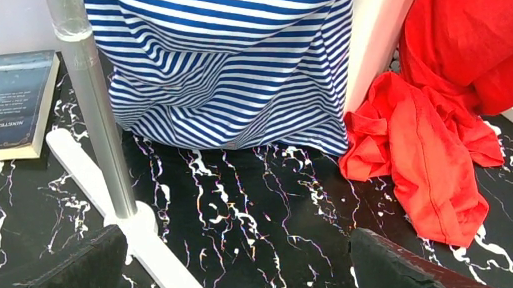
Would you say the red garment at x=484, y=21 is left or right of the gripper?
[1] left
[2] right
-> [2]
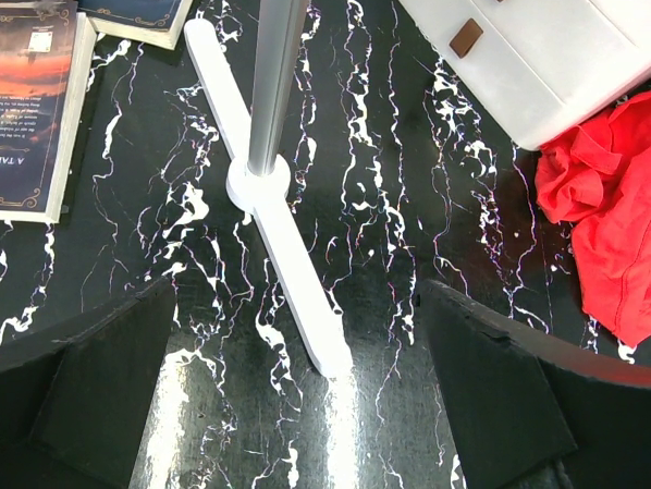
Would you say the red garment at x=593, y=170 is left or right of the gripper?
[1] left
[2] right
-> [2]
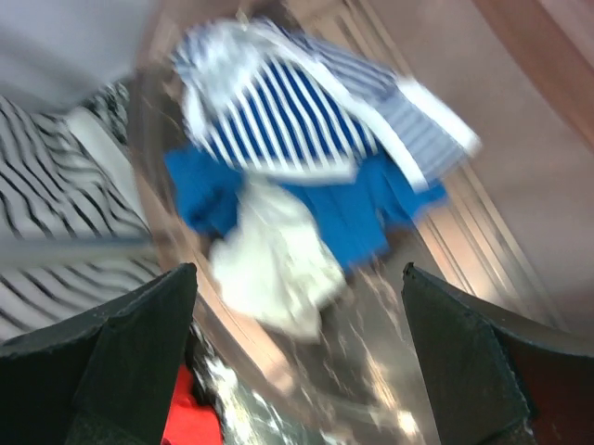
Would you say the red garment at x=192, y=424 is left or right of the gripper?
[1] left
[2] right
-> [1]
